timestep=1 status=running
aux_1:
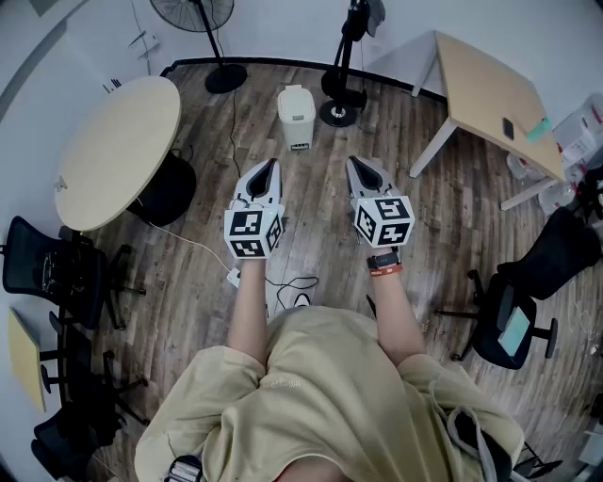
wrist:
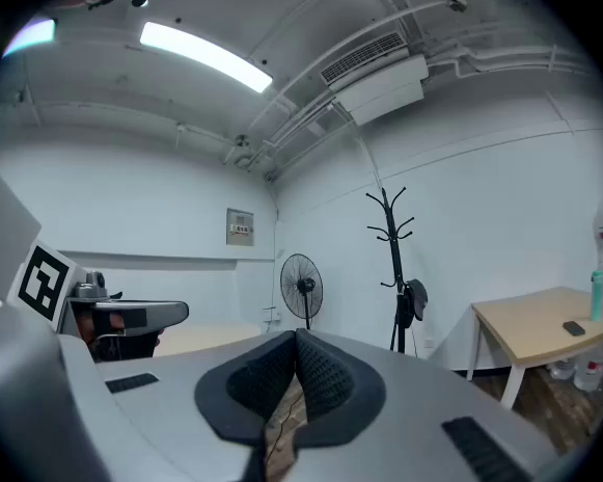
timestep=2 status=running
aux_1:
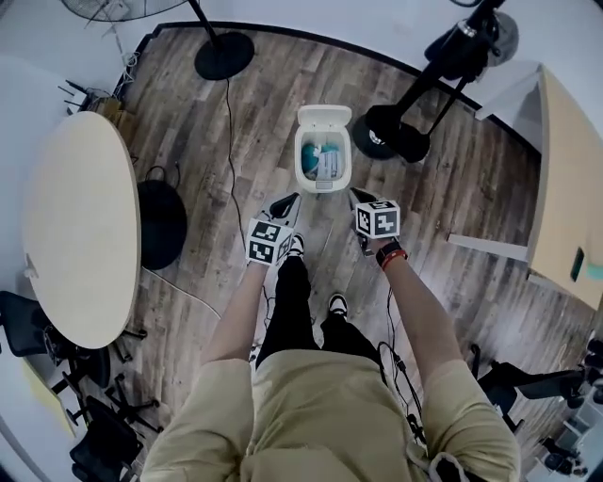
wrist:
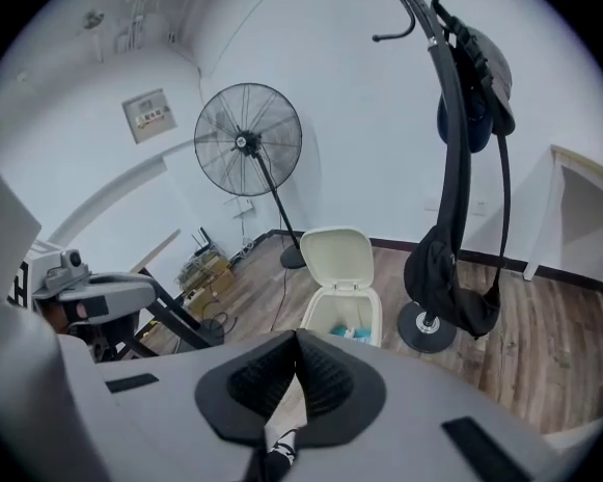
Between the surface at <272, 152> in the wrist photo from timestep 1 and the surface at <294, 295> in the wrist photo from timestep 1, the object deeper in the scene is the surface at <272, 152> in the wrist photo from timestep 1.
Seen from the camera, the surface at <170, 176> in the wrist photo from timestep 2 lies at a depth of 4.5 ft.
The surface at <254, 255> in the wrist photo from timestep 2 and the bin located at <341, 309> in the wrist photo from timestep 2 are 5.0 ft apart.
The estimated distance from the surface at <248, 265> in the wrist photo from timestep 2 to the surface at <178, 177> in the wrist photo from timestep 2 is 4.2 ft.
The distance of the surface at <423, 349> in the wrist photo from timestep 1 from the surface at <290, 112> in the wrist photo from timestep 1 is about 10.6 ft.
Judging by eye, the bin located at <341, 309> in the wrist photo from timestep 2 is 1.9 ft from the camera.
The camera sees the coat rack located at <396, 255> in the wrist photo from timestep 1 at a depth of 3.5 ft.
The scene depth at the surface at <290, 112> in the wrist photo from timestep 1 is 6.1 ft.
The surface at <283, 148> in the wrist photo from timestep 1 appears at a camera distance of 8.2 ft.
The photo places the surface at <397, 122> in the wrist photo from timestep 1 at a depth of 5.2 ft.
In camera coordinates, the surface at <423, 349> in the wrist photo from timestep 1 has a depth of 3.8 ft.
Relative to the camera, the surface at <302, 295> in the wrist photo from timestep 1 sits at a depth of 6.3 ft.
